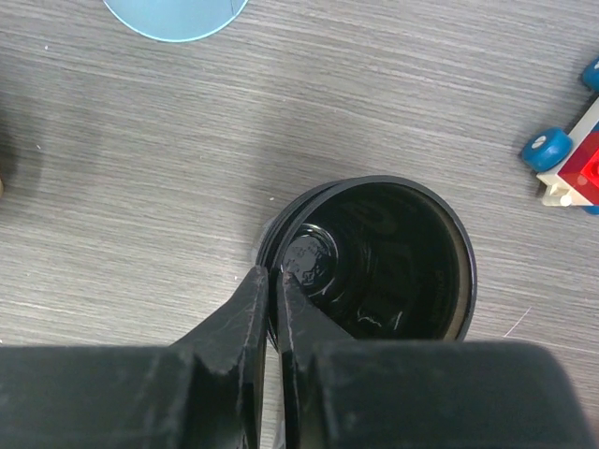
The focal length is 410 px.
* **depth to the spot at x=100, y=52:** 10 in
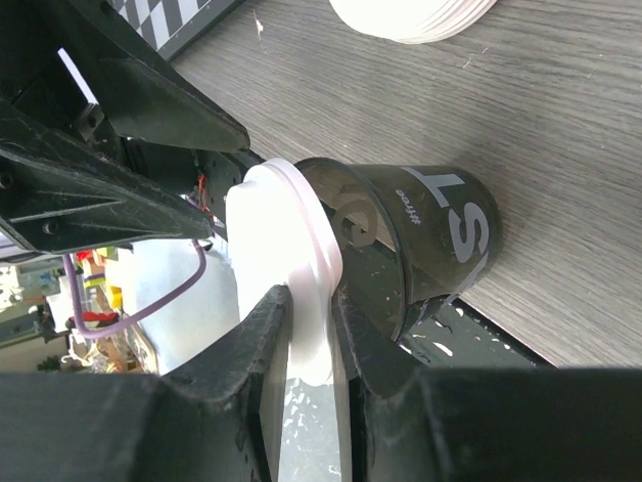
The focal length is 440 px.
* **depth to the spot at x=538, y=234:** 8 in
